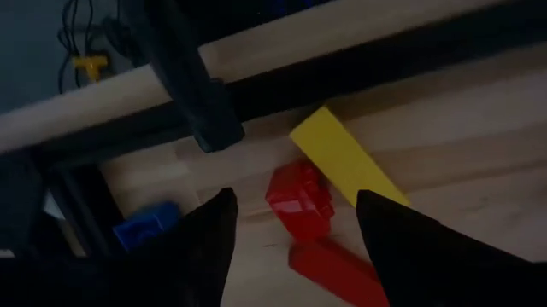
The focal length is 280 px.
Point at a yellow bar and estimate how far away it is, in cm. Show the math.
Position in the image: (342, 158)
Edges: (332, 183), (368, 153)
Apparent size = √((368 − 332)² + (183 − 153)²) = 47 px
True size ≈ 2.4 cm
Distance = focal length × true size / apparent size = 280 × 2.4 / 47 = 14.3 cm
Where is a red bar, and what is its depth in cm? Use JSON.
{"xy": [333, 269], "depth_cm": 16.3}
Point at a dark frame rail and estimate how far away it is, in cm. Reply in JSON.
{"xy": [267, 92], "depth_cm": 13.2}
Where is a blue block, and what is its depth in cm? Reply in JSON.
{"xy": [146, 225], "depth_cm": 16.4}
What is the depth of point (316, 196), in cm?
14.3
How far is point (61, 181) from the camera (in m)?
0.161
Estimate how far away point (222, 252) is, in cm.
8.5
